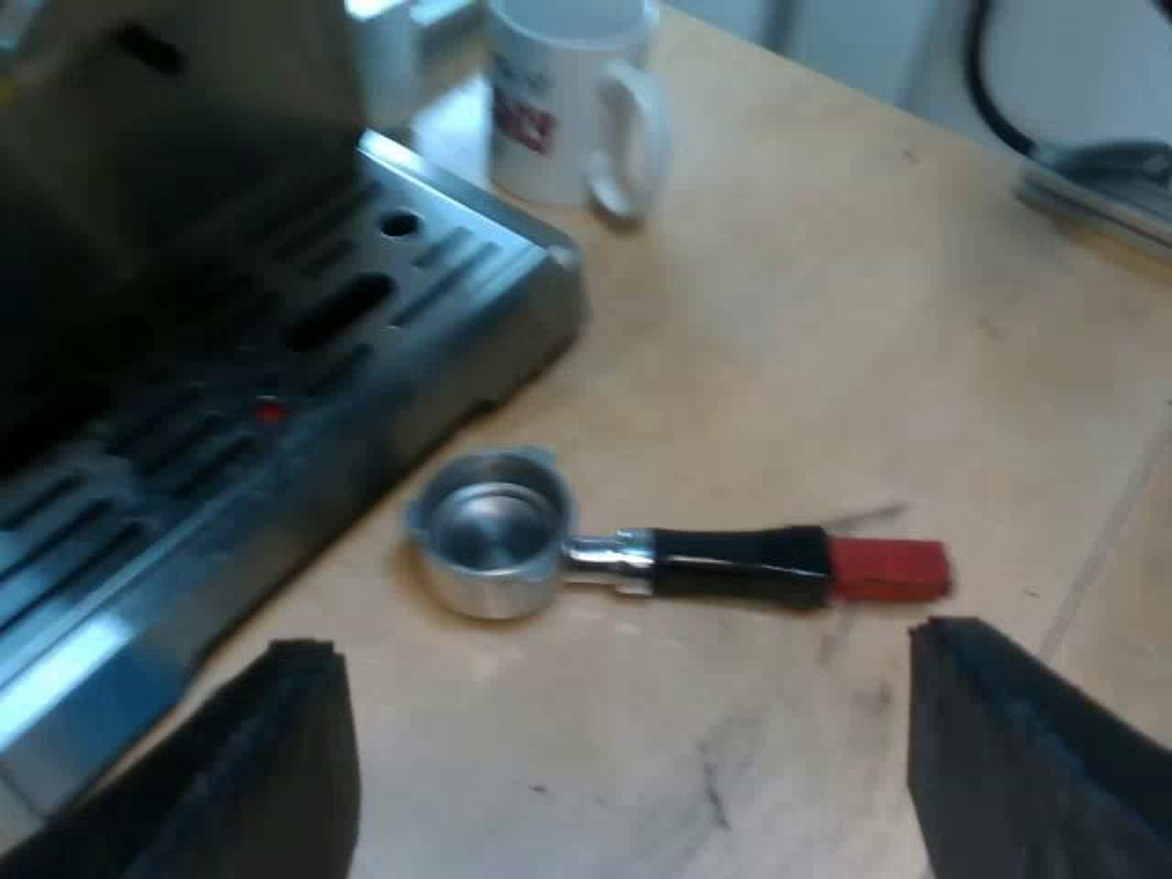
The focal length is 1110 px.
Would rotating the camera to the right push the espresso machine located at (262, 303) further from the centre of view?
yes
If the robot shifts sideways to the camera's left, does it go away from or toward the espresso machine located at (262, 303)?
toward
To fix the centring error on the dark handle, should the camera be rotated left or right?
right
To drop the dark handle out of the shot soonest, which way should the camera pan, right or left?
left
